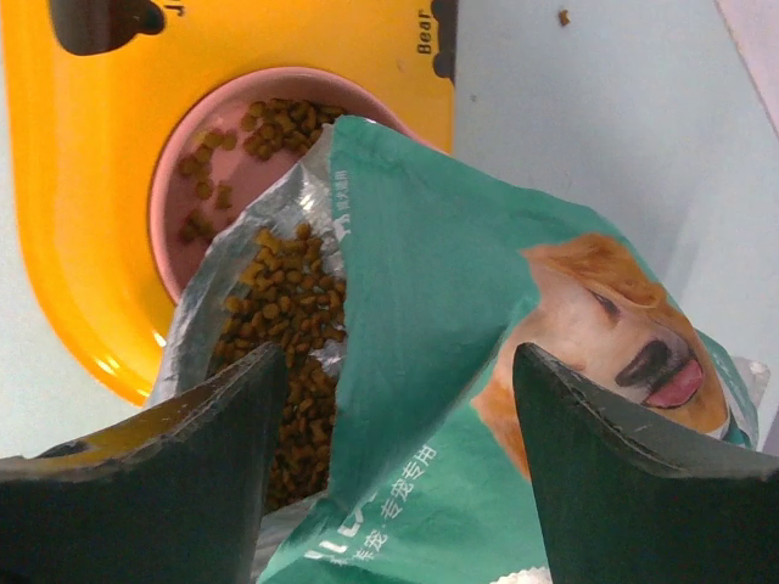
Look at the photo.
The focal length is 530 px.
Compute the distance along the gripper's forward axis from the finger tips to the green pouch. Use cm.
Roughly 2.6 centimeters ahead of the tips.
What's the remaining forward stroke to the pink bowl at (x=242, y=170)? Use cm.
That'd be 10.9 centimeters.
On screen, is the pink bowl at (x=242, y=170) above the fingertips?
Yes.
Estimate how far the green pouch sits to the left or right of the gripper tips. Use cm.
Just about 2.7 centimeters to the right.
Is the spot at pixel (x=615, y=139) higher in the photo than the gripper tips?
Yes.
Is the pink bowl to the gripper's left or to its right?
Left, as far as I can tell.
